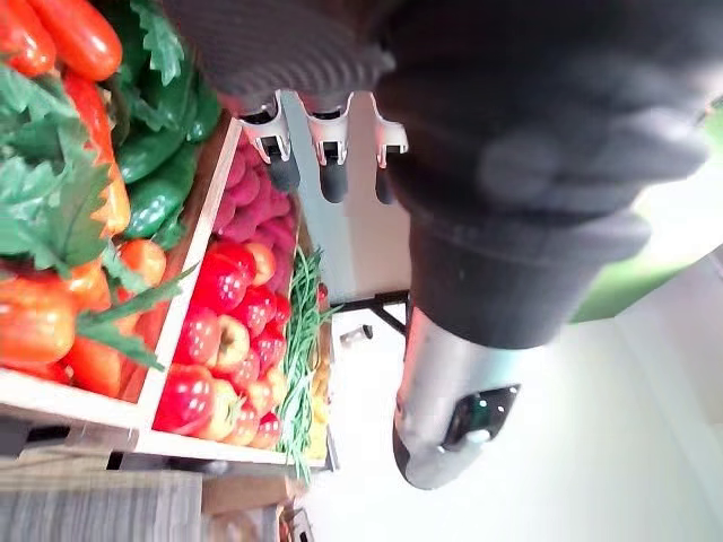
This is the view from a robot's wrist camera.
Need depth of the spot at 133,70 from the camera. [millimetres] Somewhere near 269 millimetres.
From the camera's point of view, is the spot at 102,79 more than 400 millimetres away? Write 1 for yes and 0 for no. 0
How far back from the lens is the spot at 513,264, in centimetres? Approximately 6 centimetres.
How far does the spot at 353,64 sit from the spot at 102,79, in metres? I get 0.28 metres.
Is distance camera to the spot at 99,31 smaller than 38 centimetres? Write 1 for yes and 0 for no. 1
